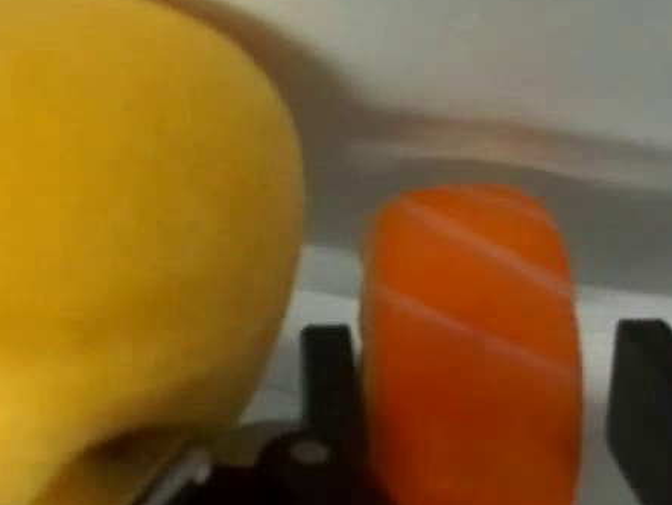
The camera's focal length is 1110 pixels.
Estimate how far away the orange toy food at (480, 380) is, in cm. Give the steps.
Real size ≈ 2.8 cm
Opposite edges: (365, 391), (580, 372)
Size in the image = √((580 − 365)² + (391 − 372)²) = 216 px
Depth = focal length × real size ÷ size in the image = 1110 × 2.8 ÷ 216 = 14.4 cm
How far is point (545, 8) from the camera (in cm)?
11.9
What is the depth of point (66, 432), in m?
0.12
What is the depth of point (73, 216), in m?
0.12
